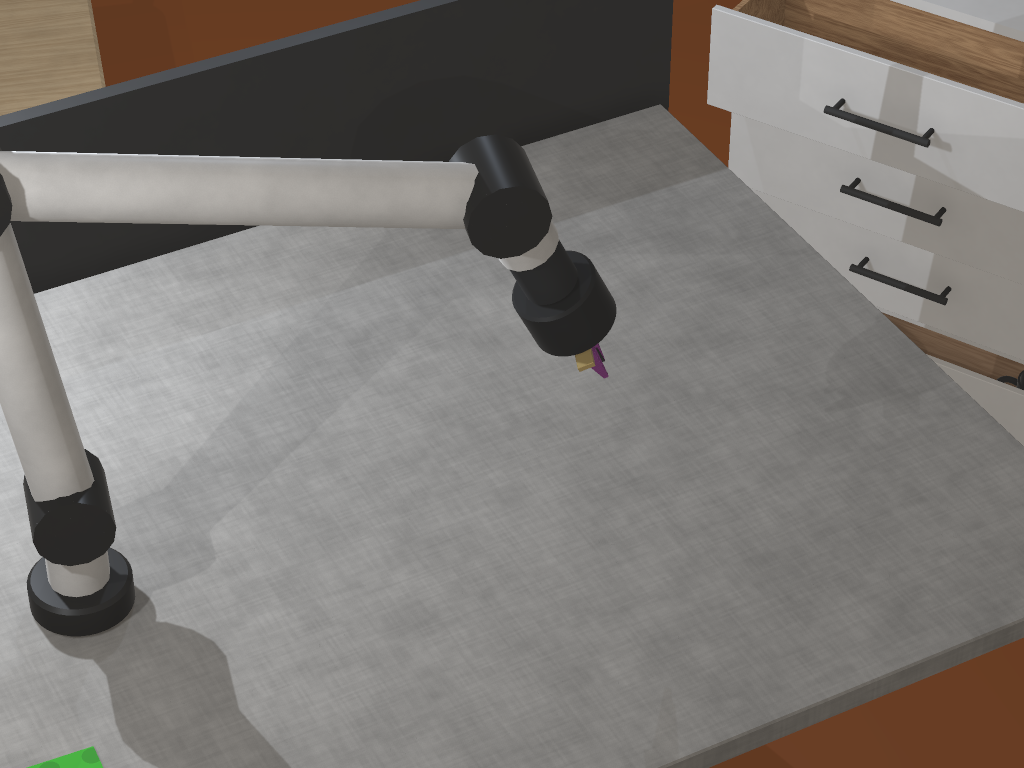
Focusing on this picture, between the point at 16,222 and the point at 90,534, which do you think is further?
the point at 16,222

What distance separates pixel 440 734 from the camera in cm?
237.3

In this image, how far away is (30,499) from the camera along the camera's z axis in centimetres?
241.0

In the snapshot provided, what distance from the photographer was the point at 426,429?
106.47 inches

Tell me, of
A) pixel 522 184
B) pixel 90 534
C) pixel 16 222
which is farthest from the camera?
pixel 16 222

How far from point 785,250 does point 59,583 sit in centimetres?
93.9

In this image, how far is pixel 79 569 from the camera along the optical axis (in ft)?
8.011

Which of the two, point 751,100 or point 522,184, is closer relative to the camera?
point 522,184

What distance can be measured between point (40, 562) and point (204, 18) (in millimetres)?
2755

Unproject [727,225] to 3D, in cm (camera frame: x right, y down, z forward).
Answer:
(24.4, -18.0, 298.2)

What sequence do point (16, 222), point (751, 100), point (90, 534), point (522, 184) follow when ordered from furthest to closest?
point (751, 100) → point (16, 222) → point (90, 534) → point (522, 184)

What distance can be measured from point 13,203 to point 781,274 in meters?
1.023

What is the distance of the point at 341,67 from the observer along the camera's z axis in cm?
291.2

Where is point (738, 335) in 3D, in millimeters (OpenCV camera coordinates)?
(243, -52, 2825)

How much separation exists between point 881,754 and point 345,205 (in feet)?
5.404

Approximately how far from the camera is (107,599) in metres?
2.459

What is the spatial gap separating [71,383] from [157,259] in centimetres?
22.9

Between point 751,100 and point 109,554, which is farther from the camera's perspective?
point 751,100

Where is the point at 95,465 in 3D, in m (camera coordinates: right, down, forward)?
(-0.386, 0.075, 2.439)

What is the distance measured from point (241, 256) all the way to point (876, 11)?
1107mm

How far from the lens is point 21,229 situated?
282.7 cm

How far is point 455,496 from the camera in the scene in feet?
8.609

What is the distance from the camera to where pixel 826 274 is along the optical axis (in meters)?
2.910
